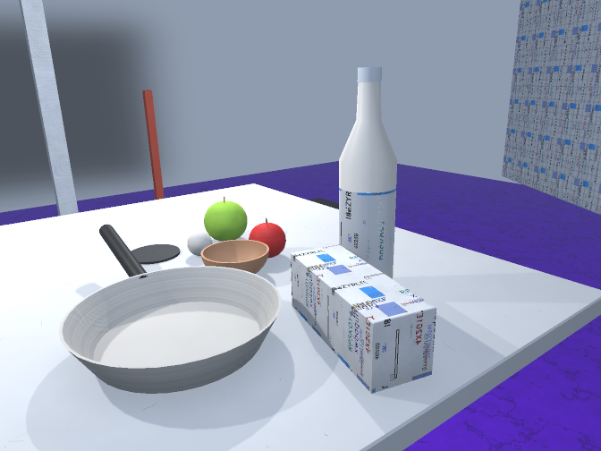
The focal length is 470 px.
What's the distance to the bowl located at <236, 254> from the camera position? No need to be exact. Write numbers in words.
seventy-six centimetres

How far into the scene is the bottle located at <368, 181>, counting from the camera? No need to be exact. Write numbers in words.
fifty-eight centimetres

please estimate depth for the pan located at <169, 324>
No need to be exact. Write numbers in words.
fifty-eight centimetres

